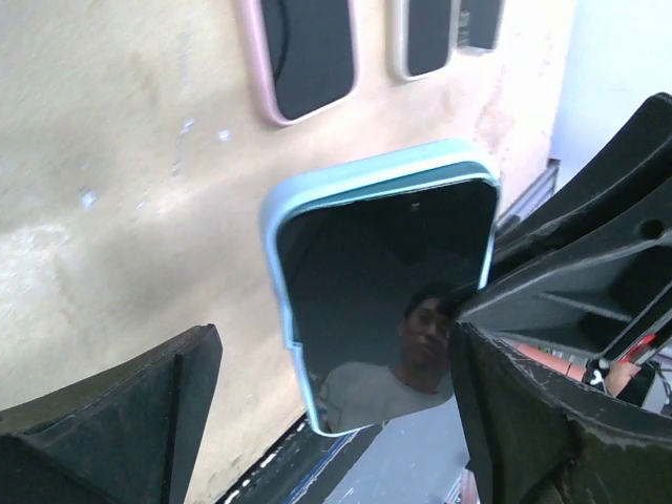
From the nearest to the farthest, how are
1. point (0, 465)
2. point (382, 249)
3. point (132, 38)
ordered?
point (0, 465) → point (382, 249) → point (132, 38)

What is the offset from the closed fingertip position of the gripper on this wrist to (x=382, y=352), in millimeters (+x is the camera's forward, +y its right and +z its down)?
(27, 18, 13)

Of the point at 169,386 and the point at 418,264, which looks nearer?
the point at 169,386

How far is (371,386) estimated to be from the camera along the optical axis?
18.9 centimetres

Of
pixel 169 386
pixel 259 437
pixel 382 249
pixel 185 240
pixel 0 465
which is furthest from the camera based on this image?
pixel 259 437

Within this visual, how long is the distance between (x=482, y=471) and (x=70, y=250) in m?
0.172

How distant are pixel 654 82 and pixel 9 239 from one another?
0.766 meters

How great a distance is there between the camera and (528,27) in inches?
19.88

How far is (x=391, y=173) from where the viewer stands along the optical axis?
123 mm

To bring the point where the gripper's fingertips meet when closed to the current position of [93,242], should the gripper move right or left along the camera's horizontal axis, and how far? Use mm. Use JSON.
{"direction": "left", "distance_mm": 101}

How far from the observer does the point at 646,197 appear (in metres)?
0.159

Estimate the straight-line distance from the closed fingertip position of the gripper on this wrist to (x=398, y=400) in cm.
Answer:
7.0

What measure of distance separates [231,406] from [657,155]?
10.42 inches

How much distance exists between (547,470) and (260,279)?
0.721 ft

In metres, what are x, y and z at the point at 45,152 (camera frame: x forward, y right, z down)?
(0.169, -0.106, -0.036)

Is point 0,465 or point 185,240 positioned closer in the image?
point 0,465

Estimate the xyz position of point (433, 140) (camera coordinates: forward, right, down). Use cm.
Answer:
(40.2, 8.7, -10.0)

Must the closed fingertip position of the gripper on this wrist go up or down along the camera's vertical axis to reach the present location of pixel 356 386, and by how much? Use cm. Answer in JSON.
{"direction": "down", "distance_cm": 3.0}

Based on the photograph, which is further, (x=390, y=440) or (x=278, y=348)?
(x=390, y=440)

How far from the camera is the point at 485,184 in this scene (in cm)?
13.0

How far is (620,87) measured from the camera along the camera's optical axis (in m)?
0.649

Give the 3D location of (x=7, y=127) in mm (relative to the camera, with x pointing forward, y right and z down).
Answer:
(158, -111, -42)

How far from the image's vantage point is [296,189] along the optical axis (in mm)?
123

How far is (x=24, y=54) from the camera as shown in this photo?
156 millimetres

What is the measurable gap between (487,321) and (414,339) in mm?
30

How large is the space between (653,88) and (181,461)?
2.511ft

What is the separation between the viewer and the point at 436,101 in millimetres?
386
